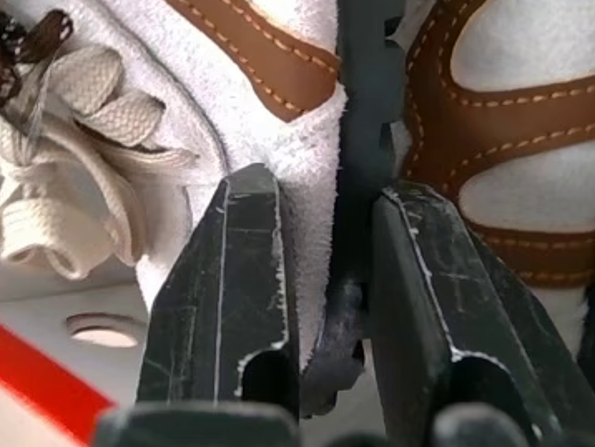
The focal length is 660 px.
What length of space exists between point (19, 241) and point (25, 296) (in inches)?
4.02

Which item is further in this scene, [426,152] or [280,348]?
[426,152]

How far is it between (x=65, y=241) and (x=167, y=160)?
23 millimetres

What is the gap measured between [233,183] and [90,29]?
34 mm

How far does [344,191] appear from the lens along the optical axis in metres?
0.101

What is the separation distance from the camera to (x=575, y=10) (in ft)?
0.332

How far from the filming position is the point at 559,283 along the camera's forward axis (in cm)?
11.6

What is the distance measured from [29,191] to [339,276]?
0.057 meters

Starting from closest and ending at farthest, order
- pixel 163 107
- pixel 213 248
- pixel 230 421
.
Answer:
1. pixel 230 421
2. pixel 213 248
3. pixel 163 107

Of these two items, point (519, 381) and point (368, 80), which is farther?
point (368, 80)

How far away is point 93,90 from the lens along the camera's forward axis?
0.106m

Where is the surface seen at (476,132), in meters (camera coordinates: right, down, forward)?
(0.030, -0.016, 0.111)

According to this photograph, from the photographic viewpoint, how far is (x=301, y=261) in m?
0.106

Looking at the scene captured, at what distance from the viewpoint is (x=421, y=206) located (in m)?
0.094

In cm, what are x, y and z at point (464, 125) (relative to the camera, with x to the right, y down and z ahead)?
(2.8, -1.7, 11.2)

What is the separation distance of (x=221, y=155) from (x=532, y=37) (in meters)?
0.054

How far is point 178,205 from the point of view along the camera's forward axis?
0.401 feet

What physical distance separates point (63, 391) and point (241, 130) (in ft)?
0.312

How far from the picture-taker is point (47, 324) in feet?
0.638

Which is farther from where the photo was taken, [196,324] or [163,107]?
[163,107]

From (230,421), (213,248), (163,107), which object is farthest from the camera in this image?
(163,107)

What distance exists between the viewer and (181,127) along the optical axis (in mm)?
109

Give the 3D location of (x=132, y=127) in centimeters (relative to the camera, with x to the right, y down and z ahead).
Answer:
(-2.8, -1.6, 11.0)
